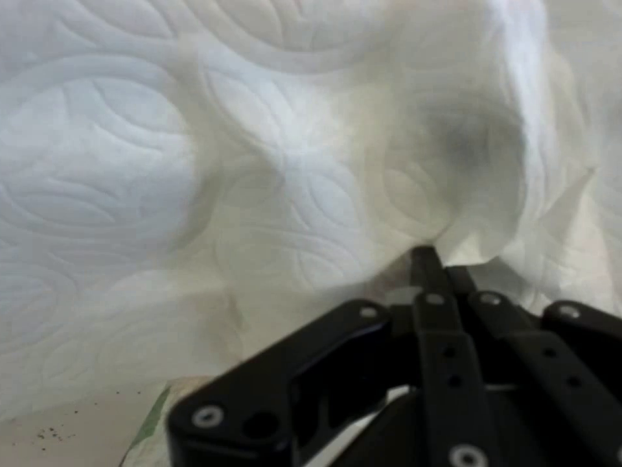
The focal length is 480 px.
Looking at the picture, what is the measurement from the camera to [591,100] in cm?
13.8

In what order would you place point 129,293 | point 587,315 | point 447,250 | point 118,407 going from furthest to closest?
point 118,407, point 129,293, point 447,250, point 587,315

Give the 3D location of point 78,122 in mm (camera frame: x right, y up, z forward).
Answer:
(-78, 37, 167)

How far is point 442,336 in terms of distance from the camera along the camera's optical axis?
0.334 ft

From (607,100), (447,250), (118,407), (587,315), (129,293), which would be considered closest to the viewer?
(587,315)

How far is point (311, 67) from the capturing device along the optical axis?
0.15m

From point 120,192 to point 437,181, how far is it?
0.11 m

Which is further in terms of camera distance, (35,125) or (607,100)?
(35,125)

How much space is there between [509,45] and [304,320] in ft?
0.40

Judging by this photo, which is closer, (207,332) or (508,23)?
(508,23)

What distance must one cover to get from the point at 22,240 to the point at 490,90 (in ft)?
0.58

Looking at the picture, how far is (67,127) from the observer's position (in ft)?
0.55

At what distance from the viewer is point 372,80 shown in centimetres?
14.8

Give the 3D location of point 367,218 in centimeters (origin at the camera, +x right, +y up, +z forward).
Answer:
(2.0, 0.5, 17.0)

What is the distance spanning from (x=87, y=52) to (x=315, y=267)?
0.334 ft

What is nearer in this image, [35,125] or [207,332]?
[35,125]

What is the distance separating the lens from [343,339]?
11.0cm

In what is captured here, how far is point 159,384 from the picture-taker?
22.7 centimetres

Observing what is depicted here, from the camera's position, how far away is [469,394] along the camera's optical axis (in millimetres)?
82

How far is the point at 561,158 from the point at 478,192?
28 millimetres

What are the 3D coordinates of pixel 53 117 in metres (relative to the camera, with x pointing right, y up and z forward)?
(-0.086, 0.039, 0.167)

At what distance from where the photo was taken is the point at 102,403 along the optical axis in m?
0.24

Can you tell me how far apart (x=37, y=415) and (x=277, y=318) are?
0.491 feet
